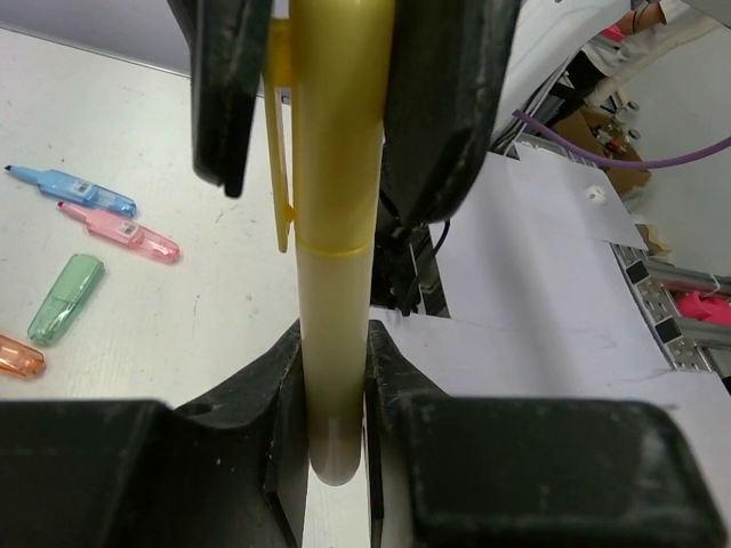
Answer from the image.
I want to know how far the surface at x=388, y=314 is from the yellow highlighter seen at x=337, y=136.
0.441 metres
I want to know how far the surface at x=683, y=177 is from the surface at x=61, y=200.
2.637 metres
I want to know how far the surface at x=546, y=74 is from the surface at x=573, y=385.
0.369 metres
I want to know how far the surface at x=629, y=337 is from the surface at x=88, y=330.
0.691 metres
Can you tell how far the yellow highlighter seen at x=337, y=136 is from the camera?
0.065 metres
From this vantage point, how far off is the surface at x=629, y=337?
0.657 metres
Let me know the depth of the surface at x=88, y=330.
0.370 metres
Are the camera and the surface at x=683, y=177 separated by more than 4 metres? Write 1 for yes and 0 for no.
0
